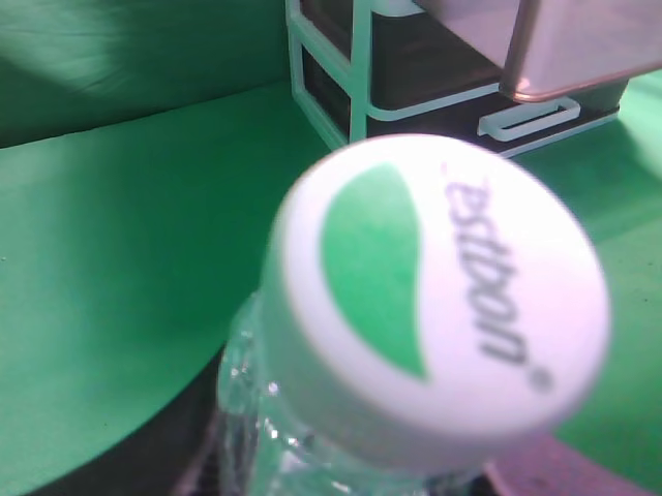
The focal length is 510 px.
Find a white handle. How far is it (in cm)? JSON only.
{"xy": [500, 124], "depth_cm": 49.1}
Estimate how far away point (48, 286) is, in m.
0.45
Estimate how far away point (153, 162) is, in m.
0.56
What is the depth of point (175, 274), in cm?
45.4
